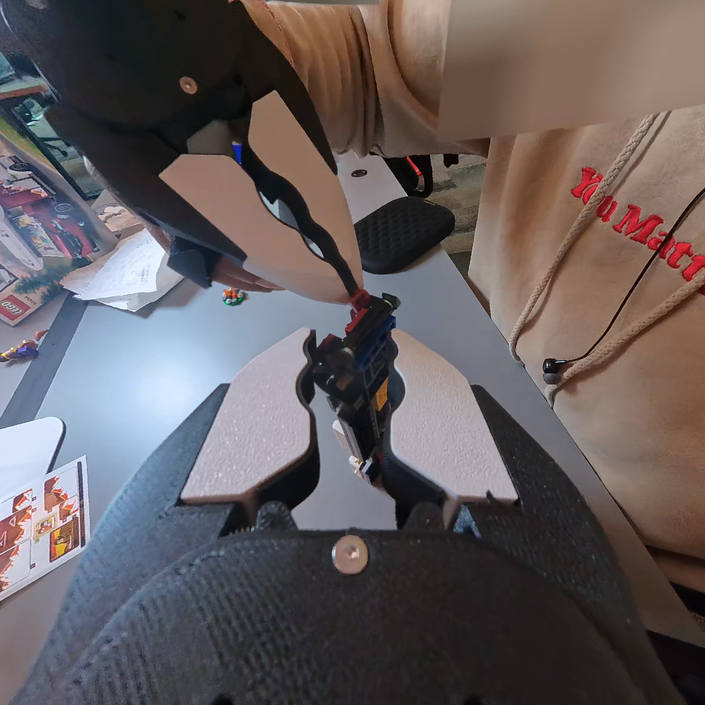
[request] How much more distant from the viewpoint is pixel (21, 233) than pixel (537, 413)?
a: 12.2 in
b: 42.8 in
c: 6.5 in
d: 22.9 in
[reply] c
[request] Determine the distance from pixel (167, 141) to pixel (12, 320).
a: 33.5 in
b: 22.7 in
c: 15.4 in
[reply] b
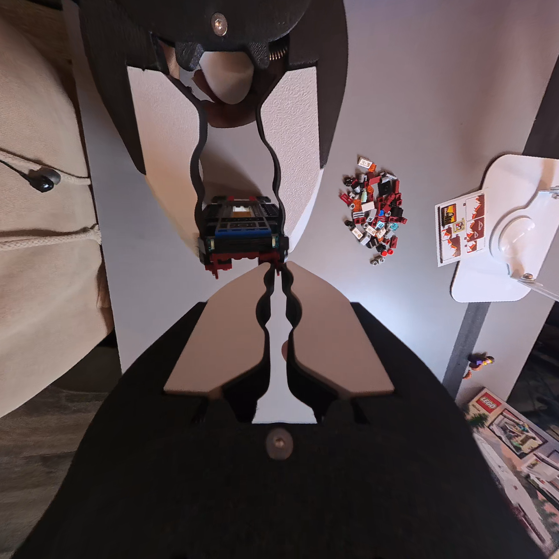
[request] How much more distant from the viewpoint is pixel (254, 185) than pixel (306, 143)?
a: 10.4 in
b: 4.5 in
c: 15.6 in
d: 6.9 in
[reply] d
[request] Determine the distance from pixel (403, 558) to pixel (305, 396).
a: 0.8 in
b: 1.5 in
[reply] b
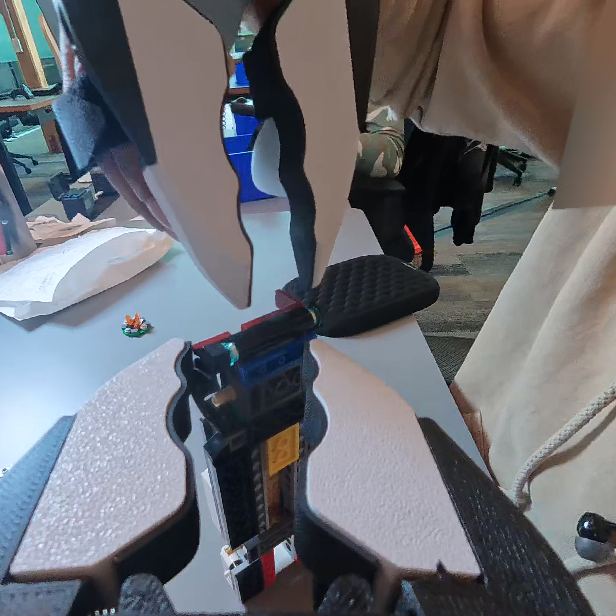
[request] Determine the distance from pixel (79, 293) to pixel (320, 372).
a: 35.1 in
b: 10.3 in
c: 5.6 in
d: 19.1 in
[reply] d
